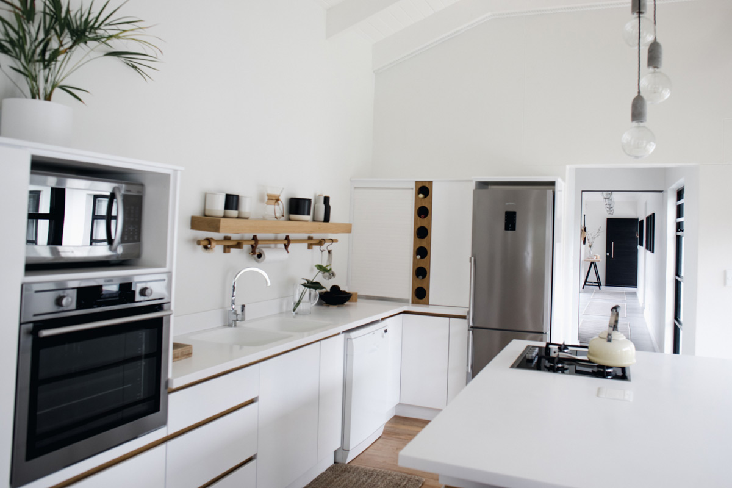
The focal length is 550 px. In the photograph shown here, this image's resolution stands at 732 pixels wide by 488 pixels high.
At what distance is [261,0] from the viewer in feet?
11.2

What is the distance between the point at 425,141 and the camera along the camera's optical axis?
4.89 metres

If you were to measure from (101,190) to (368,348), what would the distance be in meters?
2.14

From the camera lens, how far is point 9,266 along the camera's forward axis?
1508mm

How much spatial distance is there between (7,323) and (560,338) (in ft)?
12.7

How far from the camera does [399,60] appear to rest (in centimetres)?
495

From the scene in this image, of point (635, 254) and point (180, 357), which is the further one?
point (635, 254)

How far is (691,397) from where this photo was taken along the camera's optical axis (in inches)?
81.7

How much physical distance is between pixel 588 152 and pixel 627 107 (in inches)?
17.5

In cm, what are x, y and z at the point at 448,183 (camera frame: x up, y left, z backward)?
(49, -67, -446)

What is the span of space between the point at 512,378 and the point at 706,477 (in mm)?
919

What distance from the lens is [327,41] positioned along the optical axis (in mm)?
4234

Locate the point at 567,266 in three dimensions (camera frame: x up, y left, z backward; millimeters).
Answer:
(-195, -1768, -4797)

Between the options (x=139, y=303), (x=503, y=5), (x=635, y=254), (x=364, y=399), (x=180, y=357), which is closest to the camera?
(x=139, y=303)

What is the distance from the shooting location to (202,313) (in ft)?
9.86

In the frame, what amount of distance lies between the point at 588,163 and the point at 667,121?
24.8 inches

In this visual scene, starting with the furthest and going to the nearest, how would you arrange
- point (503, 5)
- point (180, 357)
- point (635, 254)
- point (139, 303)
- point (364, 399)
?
point (635, 254) > point (503, 5) > point (364, 399) > point (180, 357) > point (139, 303)

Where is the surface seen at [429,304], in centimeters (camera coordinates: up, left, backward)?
(-50, -52, -453)

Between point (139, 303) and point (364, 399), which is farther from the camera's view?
point (364, 399)

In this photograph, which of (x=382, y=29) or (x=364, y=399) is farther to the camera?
(x=382, y=29)

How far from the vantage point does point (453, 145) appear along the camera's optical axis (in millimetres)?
4801

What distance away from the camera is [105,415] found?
1.81 m

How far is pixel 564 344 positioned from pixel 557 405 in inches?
40.3
